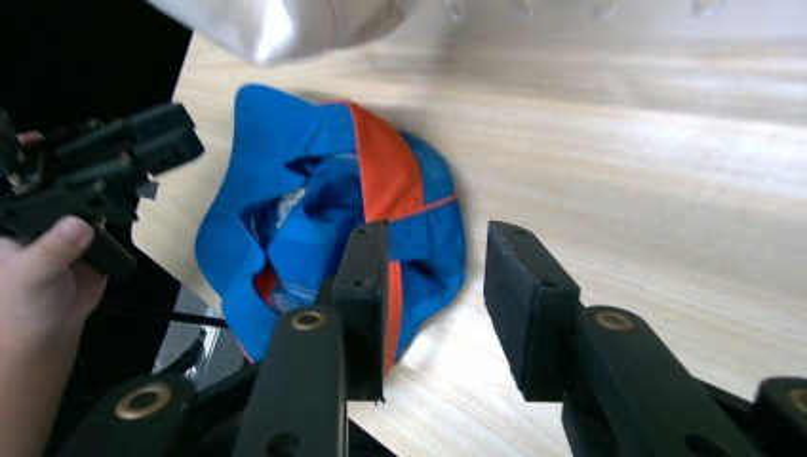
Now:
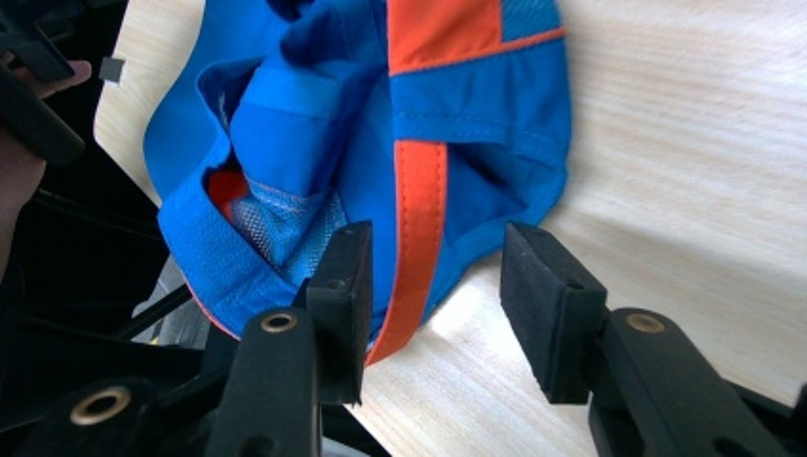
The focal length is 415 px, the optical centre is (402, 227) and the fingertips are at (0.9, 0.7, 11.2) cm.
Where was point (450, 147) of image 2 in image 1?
[401, 262]
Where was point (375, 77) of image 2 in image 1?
[357, 215]
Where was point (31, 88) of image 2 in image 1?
[108, 233]
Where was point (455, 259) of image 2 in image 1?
[412, 320]
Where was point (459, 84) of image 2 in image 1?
[403, 229]
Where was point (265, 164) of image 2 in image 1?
[294, 272]
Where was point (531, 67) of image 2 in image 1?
[440, 217]
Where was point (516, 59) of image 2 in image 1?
[431, 214]
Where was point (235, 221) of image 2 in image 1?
[273, 307]
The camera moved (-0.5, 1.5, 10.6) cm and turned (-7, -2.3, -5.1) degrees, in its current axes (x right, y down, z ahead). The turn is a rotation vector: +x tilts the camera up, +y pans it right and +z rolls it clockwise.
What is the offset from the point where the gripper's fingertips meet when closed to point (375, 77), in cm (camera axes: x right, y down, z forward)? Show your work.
In image 1: (357, 215)
Lens distortion: small
Without the rotation = (357, 215) rotated by (7, 2.3, 5.1) degrees = (377, 161)
Disparity in y = 161 - 77 = 84 px
Pixels from centre = 161 - 227 = -66 px
Depth = (focal length * move down - pixels from centre * move ahead) / disparity = (415 * 1.5 - (-66) * 10.6) / 84 = (622.5 - (-699.6)) / 84 = 1322.1 / 84 = 15.7 cm
Right of the camera = (x - centre x) * depth / focal length = (375 - 402) * 15.7 / 415 = -1.0 cm
Down from the camera = (y - centre y) * depth / focal length = (77 - 227) * 15.7 / 415 = -5.7 cm
Offset = (right, down, depth) - fingertips = (-1.0, -5.7, 15.7) - (0.9, 0.7, 11.2) = (-1.9, -6.4, 4.5) cm
Between the fingers? no
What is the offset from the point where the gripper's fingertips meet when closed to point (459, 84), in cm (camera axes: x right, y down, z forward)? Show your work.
In image 1: (403, 229)
Lens distortion: small
Without the rotation = (403, 229) rotated by (7, 2.3, 5.1) degrees = (422, 179)
Disparity in y = 179 - 84 = 95 px
Pixels from centre = 179 - 227 = -48 px
Depth = (focal length * move down - pixels from centre * move ahead) / disparity = (415 * 1.5 - (-48) * 10.6) / 95 = (622.5 - (-508.8)) / 95 = 1131.3 / 95 = 11.9 cm
Right of the camera = (x - centre x) * depth / focal length = (459 - 402) * 11.9 / 415 = 1.6 cm
Down from the camera = (y - centre y) * depth / focal length = (84 - 227) * 11.9 / 415 = -4.1 cm
Offset = (right, down, depth) - fingertips = (1.6, -4.1, 11.9) - (0.9, 0.7, 11.2) = (0.7, -4.8, 0.7) cm
Between the fingers? no
